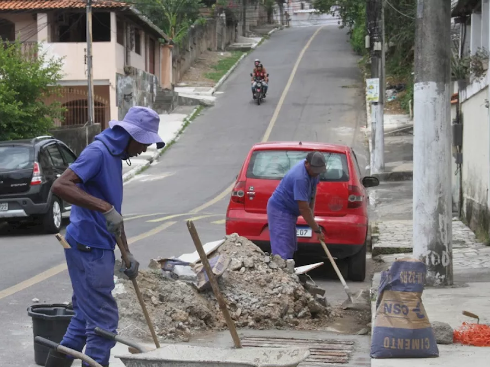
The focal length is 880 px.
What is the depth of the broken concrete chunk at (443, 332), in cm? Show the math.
Endpoints: (442, 322), (442, 344)
Actual size ≈ 17.3 cm
Apparent size = 344 - 322 = 22 px
Depth = focal length × actual size / apparent size = 880 × 17.3 / 22 = 692.0 cm
